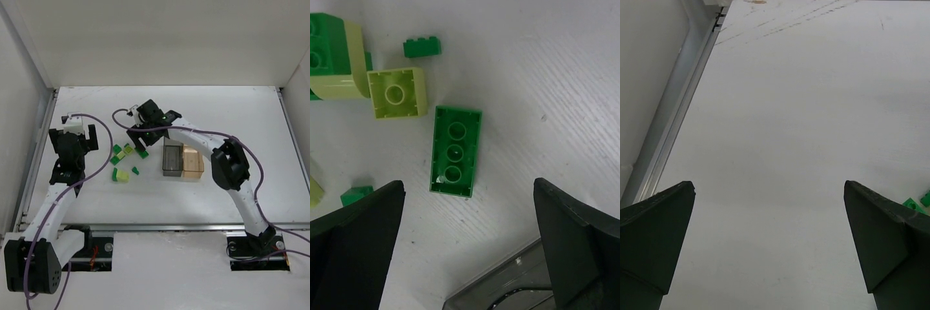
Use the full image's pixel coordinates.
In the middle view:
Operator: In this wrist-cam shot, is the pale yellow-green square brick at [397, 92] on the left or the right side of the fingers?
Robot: left
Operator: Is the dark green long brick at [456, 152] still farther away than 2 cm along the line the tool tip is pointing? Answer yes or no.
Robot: yes
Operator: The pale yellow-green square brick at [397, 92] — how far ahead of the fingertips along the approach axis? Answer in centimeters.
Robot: 5.9 cm
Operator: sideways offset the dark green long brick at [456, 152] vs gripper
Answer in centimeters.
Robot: 1.0 cm left
